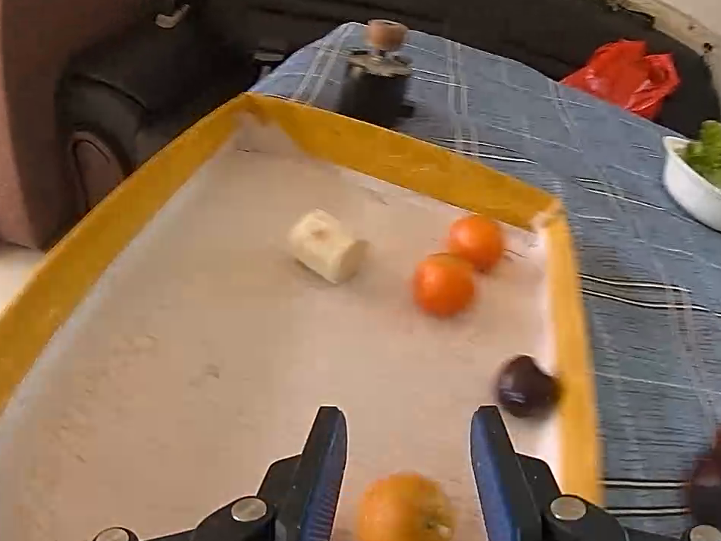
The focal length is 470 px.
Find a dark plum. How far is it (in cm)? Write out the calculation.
Pixel: (526, 385)
Opposite edges: (515, 418), (540, 367)
Size in pixels = √((540 - 515)² + (418 - 367)²) = 57 px
Physical size ≈ 2.6 cm
Depth = focal length × physical size / size in pixels = 470 × 2.6 / 57 = 21.4 cm
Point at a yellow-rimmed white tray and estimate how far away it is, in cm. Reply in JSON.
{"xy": [573, 319], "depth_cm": 22.7}
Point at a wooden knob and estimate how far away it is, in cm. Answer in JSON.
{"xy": [387, 34], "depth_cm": 35.8}
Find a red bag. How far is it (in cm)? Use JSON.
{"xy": [626, 77], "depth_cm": 99.1}
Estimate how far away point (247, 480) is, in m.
0.161
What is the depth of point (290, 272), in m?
0.239
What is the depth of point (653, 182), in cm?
48.6
